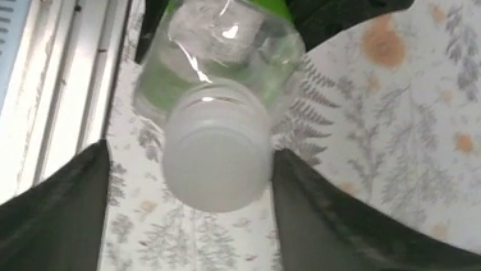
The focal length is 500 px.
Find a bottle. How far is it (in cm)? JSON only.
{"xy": [216, 82], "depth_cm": 16.0}
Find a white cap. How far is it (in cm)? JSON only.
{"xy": [216, 159], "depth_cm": 14.3}
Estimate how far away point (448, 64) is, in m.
0.509
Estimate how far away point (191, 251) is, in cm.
41.9
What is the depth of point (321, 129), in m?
0.468
